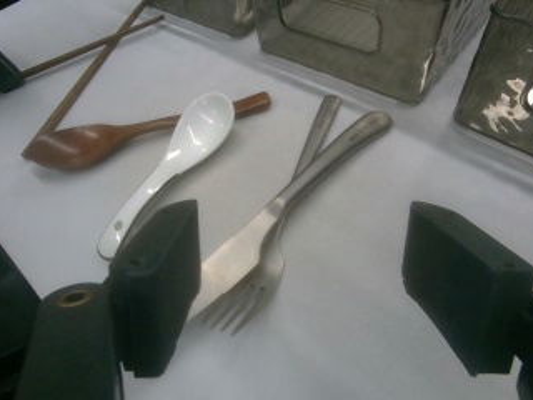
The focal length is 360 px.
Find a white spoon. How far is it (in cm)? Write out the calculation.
Location: (202, 129)
Endpoints: (105, 228), (228, 100)
Size in the image = √((228 - 105)² + (228 - 100)²) = 178 px
Physical size ≈ 11.9 cm
Depth = focal length · physical size / size in the image = 360 · 11.9 / 178 = 24.1 cm
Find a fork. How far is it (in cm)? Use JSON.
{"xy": [250, 292], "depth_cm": 19.5}
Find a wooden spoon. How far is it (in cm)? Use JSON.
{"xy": [72, 147], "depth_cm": 25.8}
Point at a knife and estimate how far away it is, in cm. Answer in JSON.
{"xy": [234, 260], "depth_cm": 19.5}
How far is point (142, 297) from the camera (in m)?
0.067
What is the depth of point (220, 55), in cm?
32.6
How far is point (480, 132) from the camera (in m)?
0.234
